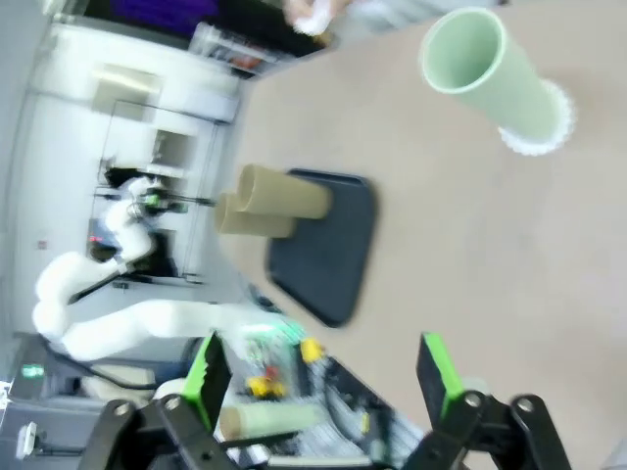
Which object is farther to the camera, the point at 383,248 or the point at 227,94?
the point at 227,94

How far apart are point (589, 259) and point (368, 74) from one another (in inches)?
19.21

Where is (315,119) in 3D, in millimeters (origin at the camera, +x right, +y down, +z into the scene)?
(-6, -268, 733)

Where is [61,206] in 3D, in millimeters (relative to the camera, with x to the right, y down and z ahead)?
(-2921, -439, 3287)

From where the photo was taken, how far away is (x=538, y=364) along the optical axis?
0.307m

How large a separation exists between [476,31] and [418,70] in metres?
0.241

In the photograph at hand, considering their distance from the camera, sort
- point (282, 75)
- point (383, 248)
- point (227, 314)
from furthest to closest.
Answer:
point (227, 314), point (282, 75), point (383, 248)

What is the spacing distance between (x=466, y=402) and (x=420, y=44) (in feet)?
1.833

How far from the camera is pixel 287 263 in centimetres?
76.6

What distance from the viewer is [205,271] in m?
4.182

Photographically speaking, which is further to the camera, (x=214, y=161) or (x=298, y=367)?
(x=214, y=161)

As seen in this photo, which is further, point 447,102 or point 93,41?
point 93,41

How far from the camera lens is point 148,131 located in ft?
12.005

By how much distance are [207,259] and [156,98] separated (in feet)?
6.718

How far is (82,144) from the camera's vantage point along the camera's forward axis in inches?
129.45

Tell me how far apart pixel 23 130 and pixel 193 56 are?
2.226m

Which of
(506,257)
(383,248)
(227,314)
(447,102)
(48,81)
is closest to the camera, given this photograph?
(506,257)

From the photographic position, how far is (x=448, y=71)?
29.3cm

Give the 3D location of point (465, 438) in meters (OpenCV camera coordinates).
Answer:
(0.038, 0.050, 0.077)

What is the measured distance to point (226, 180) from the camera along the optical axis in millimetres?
3794

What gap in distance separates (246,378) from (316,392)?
0.452m

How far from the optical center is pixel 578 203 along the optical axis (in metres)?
0.292

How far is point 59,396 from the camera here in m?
3.574
